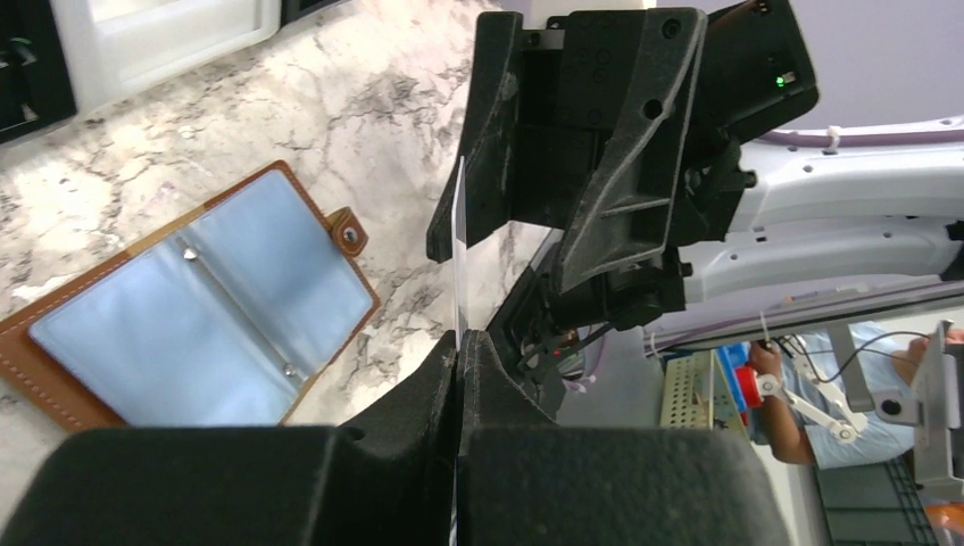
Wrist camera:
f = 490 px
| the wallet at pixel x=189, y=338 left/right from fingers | 0.118 m left |
